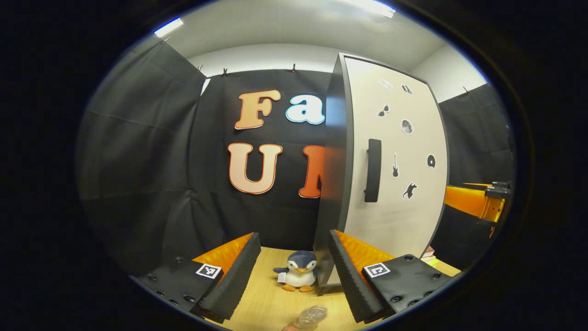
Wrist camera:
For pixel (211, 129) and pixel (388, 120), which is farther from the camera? pixel (211, 129)
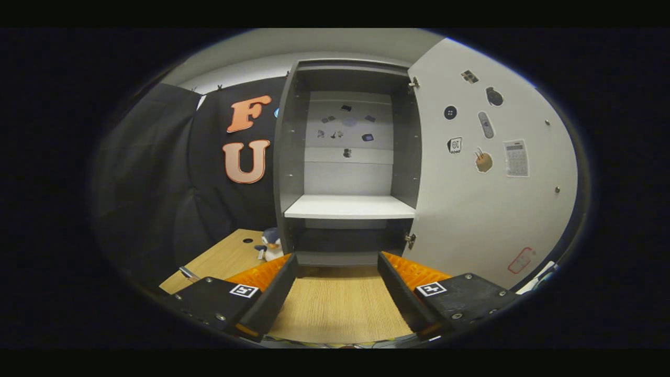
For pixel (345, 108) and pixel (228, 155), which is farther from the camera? pixel (228, 155)
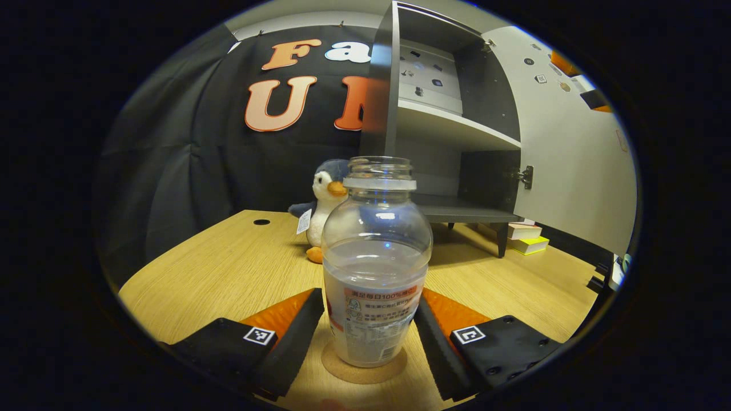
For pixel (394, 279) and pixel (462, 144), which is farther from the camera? pixel (462, 144)
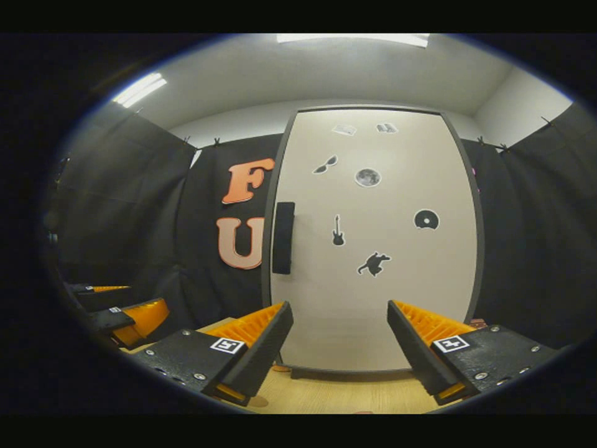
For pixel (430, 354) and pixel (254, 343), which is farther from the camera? pixel (254, 343)
